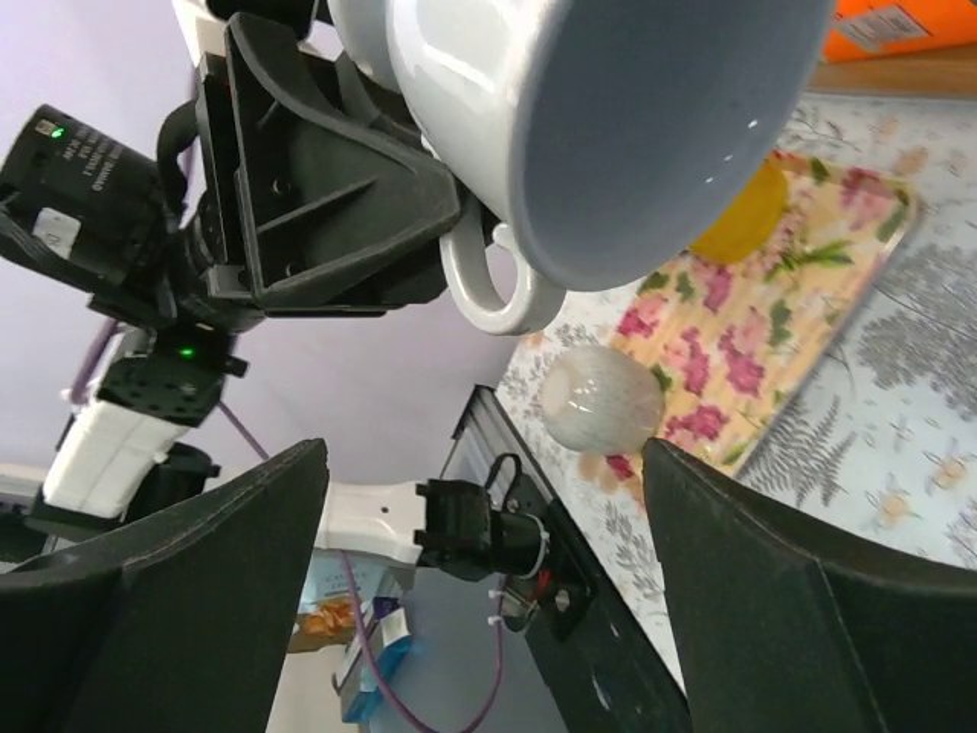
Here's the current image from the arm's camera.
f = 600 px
Would the flowered tray @ column 730, row 336 be cut away before the middle if you cropped the photo bit by bit from its left side?
=> No
If the goal is to get the flowered tray @ column 730, row 336 farther from the photo's vertical midline, should I tap its right or left side?
=> Left
Suppose another picture is butted against this photo's left edge. Is the yellow mug nearer that shared border than the opposite edge?
=> No
